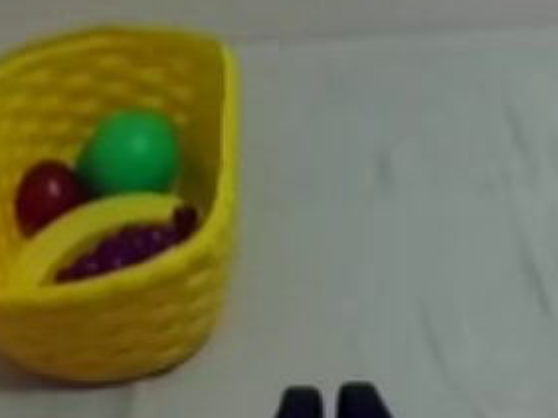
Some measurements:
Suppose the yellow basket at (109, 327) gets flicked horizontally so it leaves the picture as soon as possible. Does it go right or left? Left
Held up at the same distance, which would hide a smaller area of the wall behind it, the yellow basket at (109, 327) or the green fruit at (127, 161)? The green fruit
